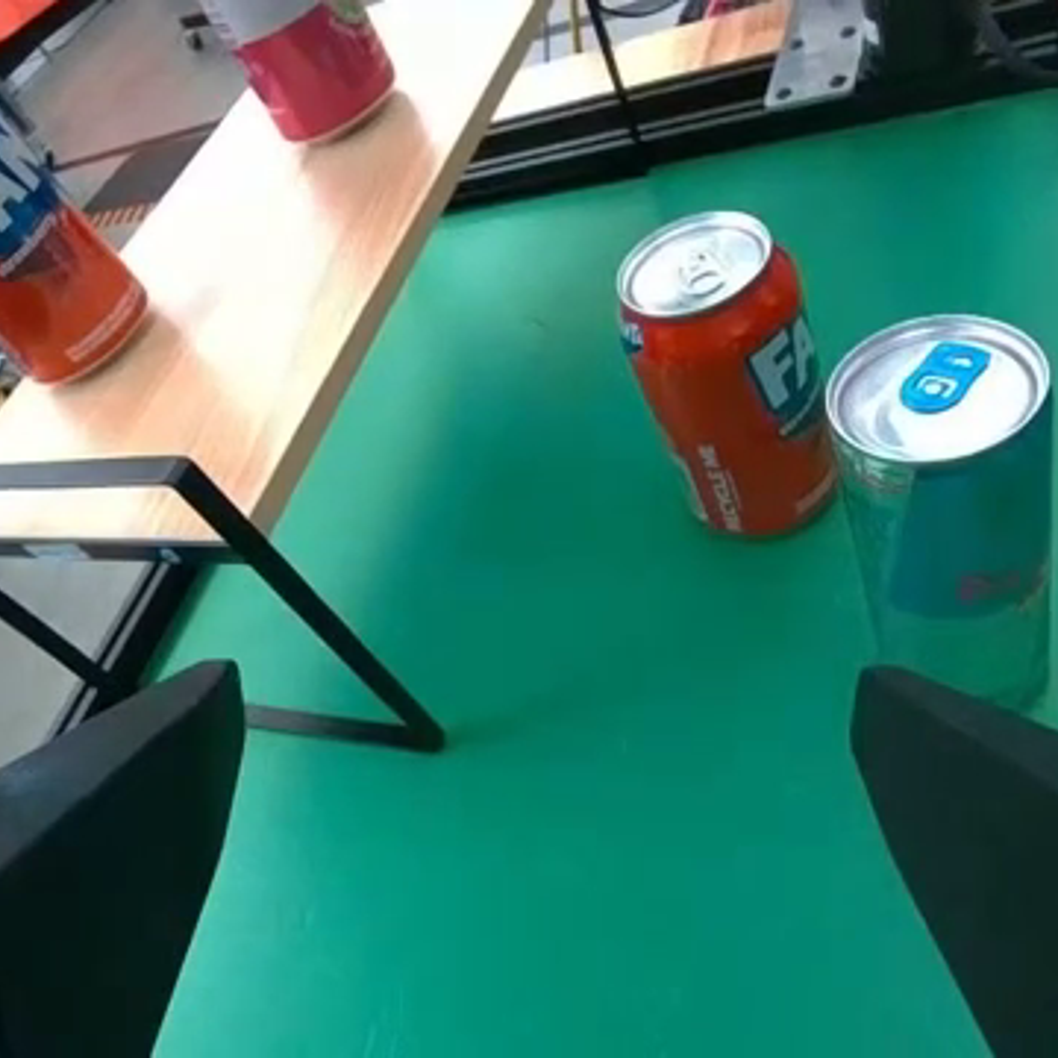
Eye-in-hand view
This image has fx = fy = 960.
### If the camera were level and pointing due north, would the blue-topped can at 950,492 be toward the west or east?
east

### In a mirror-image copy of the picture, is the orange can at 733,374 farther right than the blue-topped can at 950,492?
yes

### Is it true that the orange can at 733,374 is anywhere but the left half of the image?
yes

